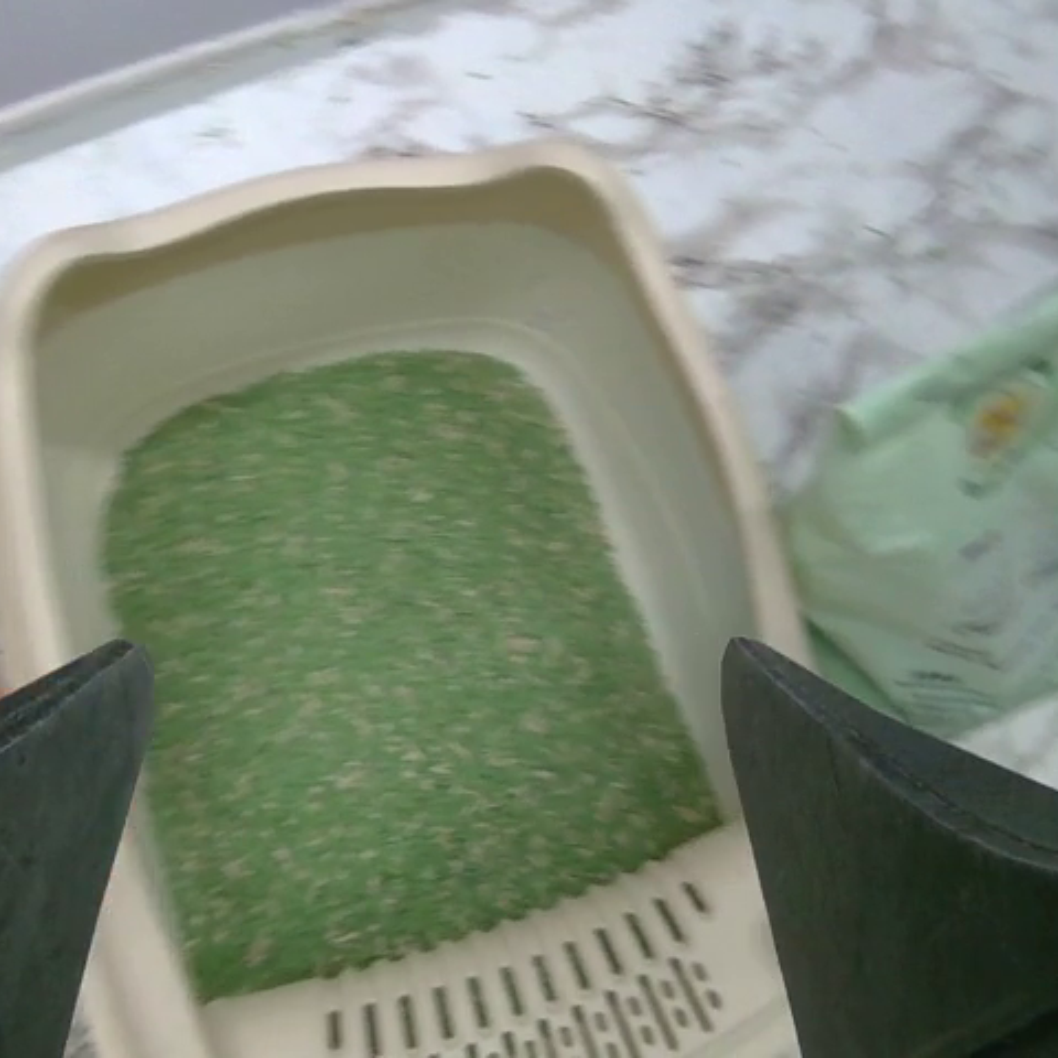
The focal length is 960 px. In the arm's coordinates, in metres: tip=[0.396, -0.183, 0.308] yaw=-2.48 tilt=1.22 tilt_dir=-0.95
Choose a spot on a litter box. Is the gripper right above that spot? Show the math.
Litter box: pixel (455, 252)
Going straight down, the gripper lands at: (384, 800)
Error right in the picture ≈ 0.022 m
Error up in the picture ≈ 0.221 m
Picture right, in the arm's axes = (cos(yaw), sin(yaw)) = (cos(-2.48), sin(-2.48)) = (-0.789, -0.614)
Picture up, in the arm's axes = (-sin(yaw), cos(yaw)) = (0.614, -0.789)
Move = error right × picture right + error up × picture up = 0.022 × (-0.789, -0.614) + 0.221 × (0.614, -0.789) = (0.118, -0.188) m
New position = tip + move = (0.396, -0.183) + (0.118, -0.188) = (0.514, -0.371) m
Length of the move = √(0.118² + (-0.188)²) = 0.222 m
Lined up (within 0.02 m)? 0.222 ≥ 0.02, so no
